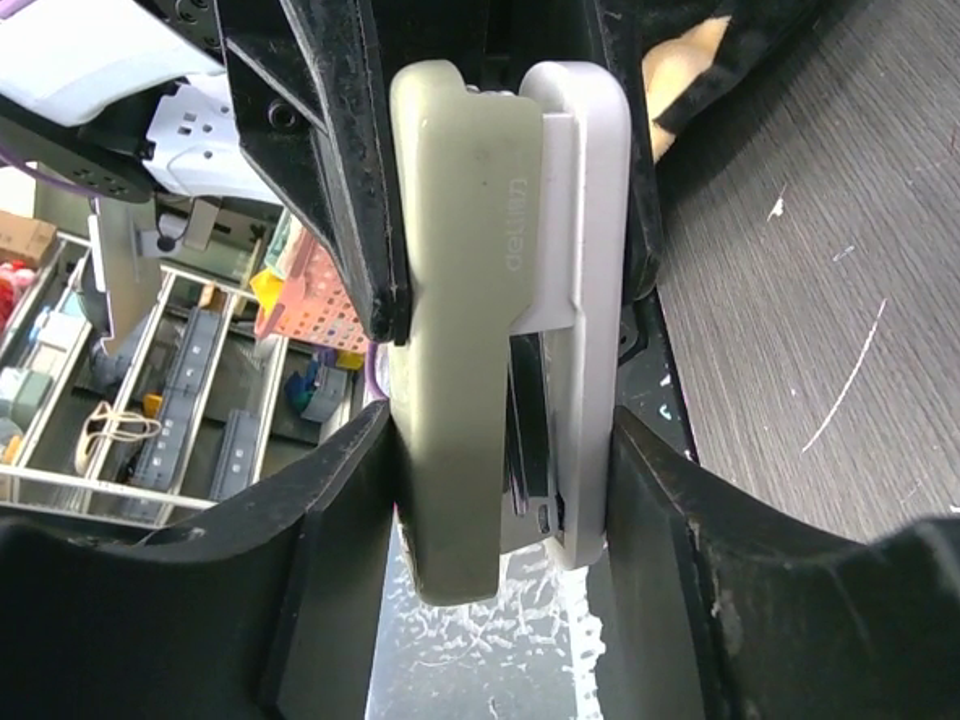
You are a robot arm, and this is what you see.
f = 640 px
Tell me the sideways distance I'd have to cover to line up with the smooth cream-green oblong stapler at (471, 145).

Maybe 0.4 centimetres to the left.

